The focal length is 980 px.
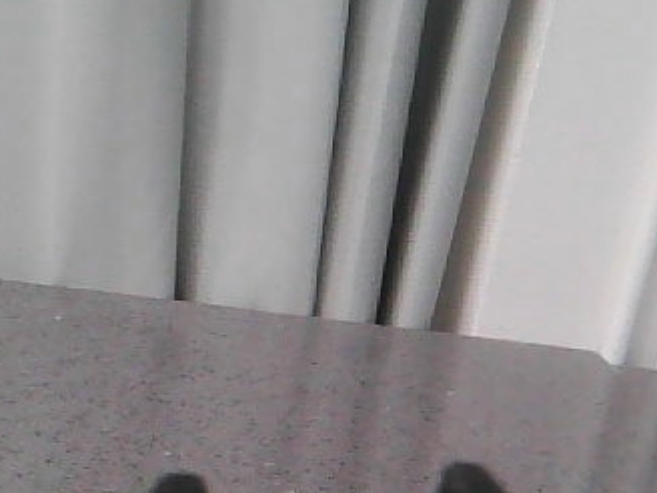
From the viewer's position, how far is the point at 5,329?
2.126ft

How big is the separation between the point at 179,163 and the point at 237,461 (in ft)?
0.938

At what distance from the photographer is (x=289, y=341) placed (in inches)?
28.35

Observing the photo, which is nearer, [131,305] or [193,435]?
[193,435]

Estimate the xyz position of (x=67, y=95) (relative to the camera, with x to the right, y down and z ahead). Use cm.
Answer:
(-18.8, -10.9, 71.2)

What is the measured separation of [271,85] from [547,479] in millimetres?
349

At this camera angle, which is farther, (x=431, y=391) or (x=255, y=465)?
(x=431, y=391)

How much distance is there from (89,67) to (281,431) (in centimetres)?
30.5

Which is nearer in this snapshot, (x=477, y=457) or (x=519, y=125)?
(x=477, y=457)

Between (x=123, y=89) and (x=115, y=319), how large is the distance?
0.167 meters

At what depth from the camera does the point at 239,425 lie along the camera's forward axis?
0.574 meters

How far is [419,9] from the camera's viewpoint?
0.735 m

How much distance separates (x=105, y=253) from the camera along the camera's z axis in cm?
74.9

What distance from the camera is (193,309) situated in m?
0.749

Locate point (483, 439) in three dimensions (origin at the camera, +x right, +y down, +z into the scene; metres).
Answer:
(0.098, 0.122, 0.615)

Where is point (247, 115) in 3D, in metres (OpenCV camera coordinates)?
(-0.061, -0.099, 0.745)

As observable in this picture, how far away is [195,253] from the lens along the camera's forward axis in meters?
0.774

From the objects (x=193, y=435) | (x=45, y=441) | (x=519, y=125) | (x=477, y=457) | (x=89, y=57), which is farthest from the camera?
(x=519, y=125)

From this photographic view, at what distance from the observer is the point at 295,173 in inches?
29.60

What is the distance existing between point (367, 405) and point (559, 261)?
25.1 centimetres

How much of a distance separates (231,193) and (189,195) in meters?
0.033

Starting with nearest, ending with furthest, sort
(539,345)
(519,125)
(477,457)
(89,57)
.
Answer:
1. (477,457)
2. (89,57)
3. (519,125)
4. (539,345)

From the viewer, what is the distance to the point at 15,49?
2.368ft
